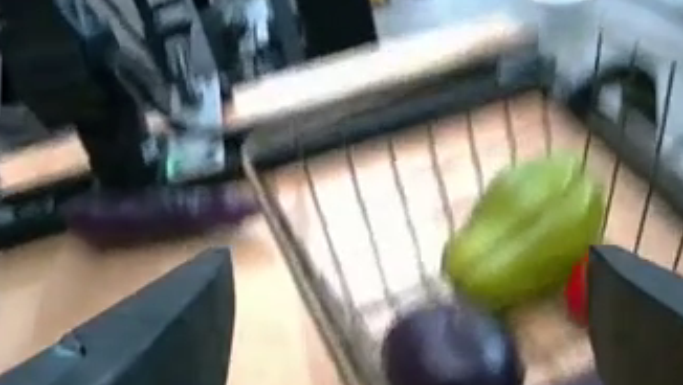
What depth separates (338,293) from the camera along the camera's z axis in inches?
17.64

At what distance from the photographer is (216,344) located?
0.10 m

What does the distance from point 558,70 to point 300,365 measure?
33.9cm

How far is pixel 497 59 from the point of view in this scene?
62.0 centimetres

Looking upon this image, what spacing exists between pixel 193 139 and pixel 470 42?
0.980 feet

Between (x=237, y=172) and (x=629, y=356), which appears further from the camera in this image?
(x=237, y=172)

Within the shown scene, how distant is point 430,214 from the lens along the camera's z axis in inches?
19.59

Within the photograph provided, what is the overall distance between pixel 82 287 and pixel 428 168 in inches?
11.11

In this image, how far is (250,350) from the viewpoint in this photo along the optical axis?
42.5 cm

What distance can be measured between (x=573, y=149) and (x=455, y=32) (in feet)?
0.88

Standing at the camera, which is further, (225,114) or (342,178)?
(225,114)

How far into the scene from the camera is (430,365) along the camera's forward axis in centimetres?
31.5

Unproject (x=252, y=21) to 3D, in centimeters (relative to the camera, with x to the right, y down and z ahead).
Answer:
(-37.4, -71.7, 284.4)

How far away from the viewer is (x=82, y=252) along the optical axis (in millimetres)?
559

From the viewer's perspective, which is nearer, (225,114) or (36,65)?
(36,65)

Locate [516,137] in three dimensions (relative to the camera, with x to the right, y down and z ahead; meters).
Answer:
(0.140, -0.045, 0.547)

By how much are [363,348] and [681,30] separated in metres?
2.51

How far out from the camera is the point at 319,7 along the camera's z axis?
90.65 inches

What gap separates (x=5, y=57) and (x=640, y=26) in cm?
256.8

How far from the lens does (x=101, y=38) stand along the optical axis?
50.4cm

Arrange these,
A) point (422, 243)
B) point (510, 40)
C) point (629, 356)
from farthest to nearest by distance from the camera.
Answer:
point (510, 40) → point (422, 243) → point (629, 356)

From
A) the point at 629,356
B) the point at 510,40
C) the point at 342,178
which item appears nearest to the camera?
the point at 629,356

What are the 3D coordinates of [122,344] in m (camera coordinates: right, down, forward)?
(-0.024, 0.016, 0.074)
